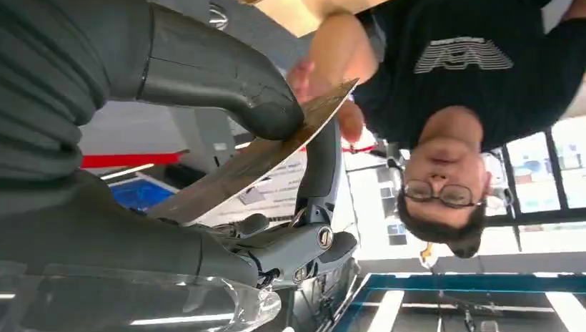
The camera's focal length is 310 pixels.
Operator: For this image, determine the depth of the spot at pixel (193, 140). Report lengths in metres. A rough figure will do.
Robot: About 1.25 m.
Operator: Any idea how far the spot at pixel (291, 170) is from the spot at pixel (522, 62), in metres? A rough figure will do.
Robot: Roughly 5.51 m.
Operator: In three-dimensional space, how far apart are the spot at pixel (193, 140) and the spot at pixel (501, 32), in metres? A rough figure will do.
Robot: roughly 1.05 m
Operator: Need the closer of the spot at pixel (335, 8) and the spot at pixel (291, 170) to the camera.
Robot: The spot at pixel (335, 8) sits closer.
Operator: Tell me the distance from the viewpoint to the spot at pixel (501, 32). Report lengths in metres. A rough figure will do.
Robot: It's 0.63 m away.
